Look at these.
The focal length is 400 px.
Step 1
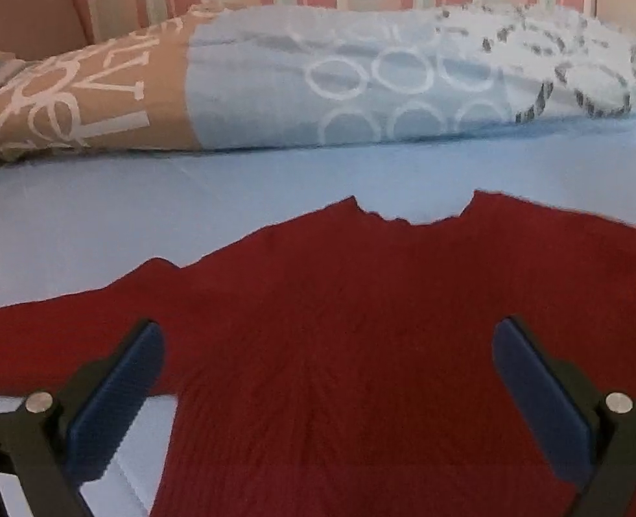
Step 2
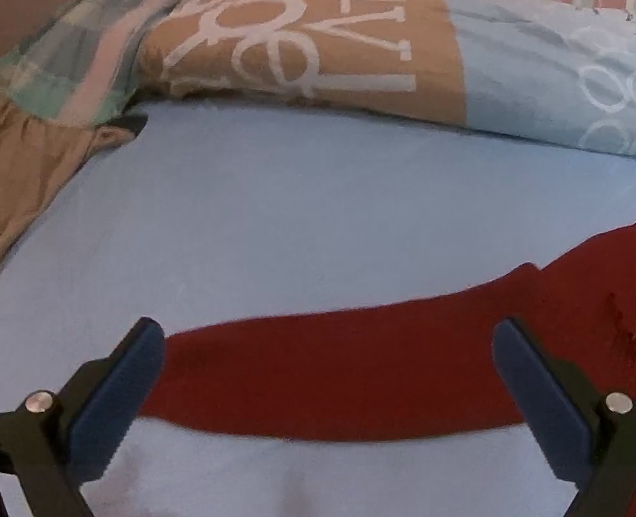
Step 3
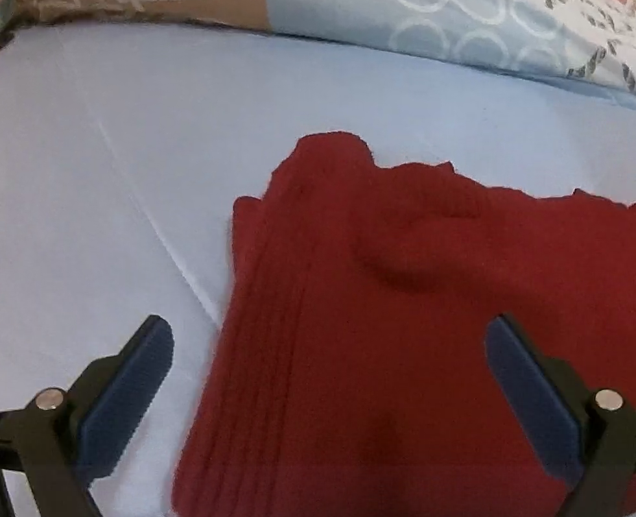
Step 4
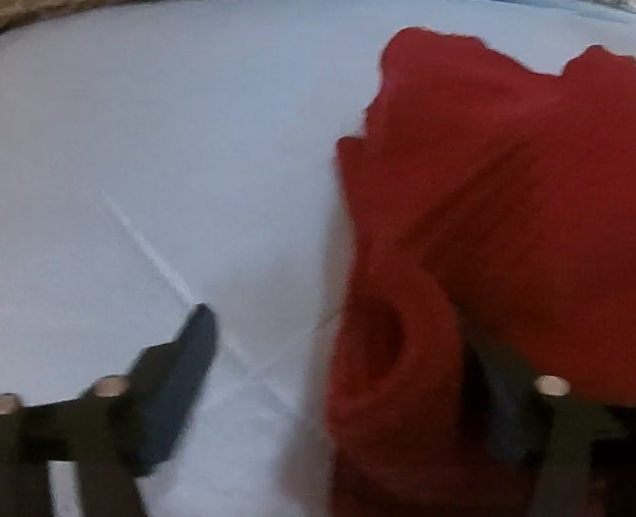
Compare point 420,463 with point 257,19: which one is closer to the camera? Point 420,463.
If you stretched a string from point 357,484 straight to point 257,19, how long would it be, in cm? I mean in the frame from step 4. Approximately 47 cm.
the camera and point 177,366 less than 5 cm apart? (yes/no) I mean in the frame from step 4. No.
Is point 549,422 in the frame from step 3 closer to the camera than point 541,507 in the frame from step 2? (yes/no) Yes.
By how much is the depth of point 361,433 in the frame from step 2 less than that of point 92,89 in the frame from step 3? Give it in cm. 14 cm.
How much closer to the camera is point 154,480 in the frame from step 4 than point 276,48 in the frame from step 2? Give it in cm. 42 cm.
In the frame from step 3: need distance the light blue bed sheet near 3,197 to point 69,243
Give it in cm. Approximately 10 cm.
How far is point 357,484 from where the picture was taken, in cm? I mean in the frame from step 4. Approximately 12 cm.
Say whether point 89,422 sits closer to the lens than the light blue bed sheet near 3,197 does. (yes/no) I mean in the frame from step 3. Yes.
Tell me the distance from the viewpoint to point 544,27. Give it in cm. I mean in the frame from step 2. Approximately 48 cm.
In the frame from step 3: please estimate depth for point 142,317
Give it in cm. Approximately 22 cm.
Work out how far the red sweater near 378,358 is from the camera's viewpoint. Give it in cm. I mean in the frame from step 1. Approximately 27 cm.
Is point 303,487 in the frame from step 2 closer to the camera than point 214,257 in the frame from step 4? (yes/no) No.
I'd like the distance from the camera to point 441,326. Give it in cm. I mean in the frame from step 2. Approximately 32 cm.
